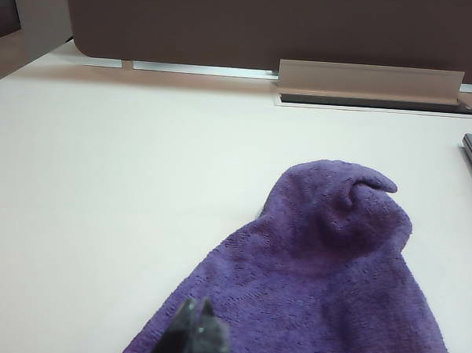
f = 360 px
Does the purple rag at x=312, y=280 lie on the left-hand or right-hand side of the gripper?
Right
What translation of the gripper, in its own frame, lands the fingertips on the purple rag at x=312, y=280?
Right: 7.1 centimeters, down: 13.2 centimeters, forward: 14.0 centimeters
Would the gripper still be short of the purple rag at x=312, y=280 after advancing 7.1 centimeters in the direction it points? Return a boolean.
True
